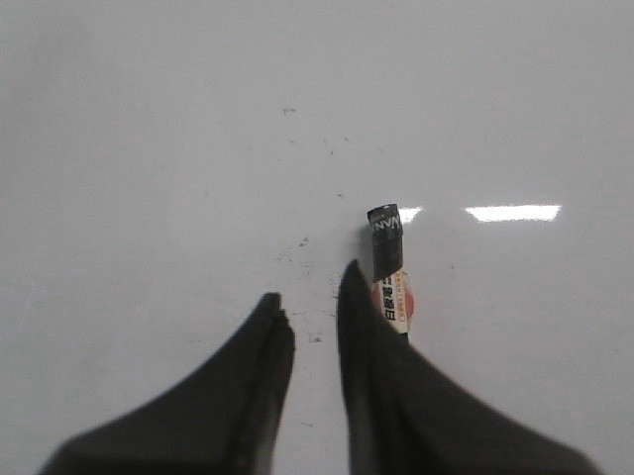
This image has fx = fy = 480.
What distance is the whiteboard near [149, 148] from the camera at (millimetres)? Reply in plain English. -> 351 mm.
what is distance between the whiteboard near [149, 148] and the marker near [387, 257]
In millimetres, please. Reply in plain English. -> Best guess: 187 mm.
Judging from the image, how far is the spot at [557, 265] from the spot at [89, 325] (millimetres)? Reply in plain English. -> About 324 mm, straight-line.
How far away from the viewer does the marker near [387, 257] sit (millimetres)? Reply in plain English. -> Roughly 304 mm.
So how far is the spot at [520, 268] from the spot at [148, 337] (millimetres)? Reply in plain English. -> The distance is about 260 mm.
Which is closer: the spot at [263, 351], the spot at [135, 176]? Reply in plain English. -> The spot at [263, 351], it seems.
